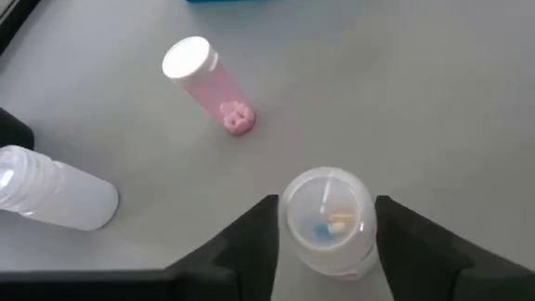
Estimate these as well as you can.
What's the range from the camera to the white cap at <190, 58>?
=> 5 inches.
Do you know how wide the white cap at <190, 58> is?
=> 1 inch.
